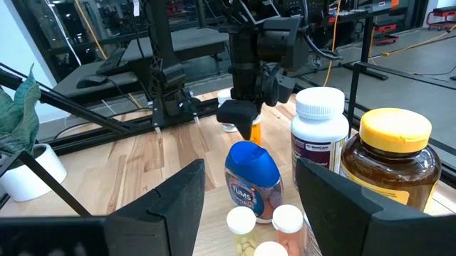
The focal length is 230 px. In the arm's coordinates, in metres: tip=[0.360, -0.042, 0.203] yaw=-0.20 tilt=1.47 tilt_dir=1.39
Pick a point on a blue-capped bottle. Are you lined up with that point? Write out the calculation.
Blue-capped bottle: at (252, 174)
Where the gripper would land if lowered straight down: below the image
Gap right in the image ≈ -0.002 m
Gap up in the image ≈ 0.096 m
Image right, in the arm's axes = (cos(yaw), sin(yaw)) = (cos(-0.20), sin(-0.20)) = (0.980, -0.199)
Image up, in the arm's axes = (-sin(yaw), cos(yaw)) = (0.199, 0.980)
Move = gap right × image right + gap up × image up = -0.002 × (0.980, -0.199) + 0.096 × (0.199, 0.980) = (0.017, 0.094) m
Target = tip + move = (0.360, -0.042) + (0.017, 0.094) = (0.377, 0.052) m
Distance to move = √(0.017² + 0.094²) = 0.096 m
Lined up (within 0.02 m)? 0.096 ≥ 0.02, so no
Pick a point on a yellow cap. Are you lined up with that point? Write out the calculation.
Yellow cap: at (395, 129)
Where the gripper would land if lowered straight down: below the image
Gap right in the image ≈ 0.106 m
Gap up in the image ≈ 0.061 m
Image right, in the arm's axes = (cos(yaw), sin(yaw)) = (cos(-0.20), sin(-0.20)) = (0.980, -0.199)
Image up, in the arm's axes = (-sin(yaw), cos(yaw)) = (0.199, 0.980)
Move = gap right × image right + gap up × image up = 0.106 × (0.980, -0.199) + 0.061 × (0.199, 0.980) = (0.116, 0.039) m
Target = tip + move = (0.360, -0.042) + (0.116, 0.039) = (0.476, -0.003) m
Distance to move = √(0.116² + 0.039²) = 0.122 m
Lined up (within 0.02 m)? 0.122 ≥ 0.02, so no
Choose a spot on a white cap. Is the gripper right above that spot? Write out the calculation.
White cap: at (320, 100)
Where the gripper would land if lowered straight down: below the image
Gap right in the image ≈ 0.078 m
Gap up in the image ≈ 0.139 m
Image right, in the arm's axes = (cos(yaw), sin(yaw)) = (cos(-0.20), sin(-0.20)) = (0.980, -0.199)
Image up, in the arm's axes = (-sin(yaw), cos(yaw)) = (0.199, 0.980)
Move = gap right × image right + gap up × image up = 0.078 × (0.980, -0.199) + 0.139 × (0.199, 0.980) = (0.104, 0.121) m
Target = tip + move = (0.360, -0.042) + (0.104, 0.121) = (0.464, 0.079) m
Distance to move = √(0.104² + 0.121²) = 0.160 m
Lined up (within 0.02 m)? 0.160 ≥ 0.02, so no
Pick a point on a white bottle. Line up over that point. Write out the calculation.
White bottle: at (318, 123)
Where the gripper would land if lowered straight down: below the image
Gap right in the image ≈ 0.073 m
Gap up in the image ≈ 0.131 m
Image right, in the arm's axes = (cos(yaw), sin(yaw)) = (cos(-0.20), sin(-0.20)) = (0.980, -0.199)
Image up, in the arm's axes = (-sin(yaw), cos(yaw)) = (0.199, 0.980)
Move = gap right × image right + gap up × image up = 0.073 × (0.980, -0.199) + 0.131 × (0.199, 0.980) = (0.098, 0.114) m
Target = tip + move = (0.360, -0.042) + (0.098, 0.114) = (0.458, 0.072) m
Distance to move = √(0.098² + 0.114²) = 0.150 m
Already lined up (within 0.02 m)? 0.150 ≥ 0.02, so no
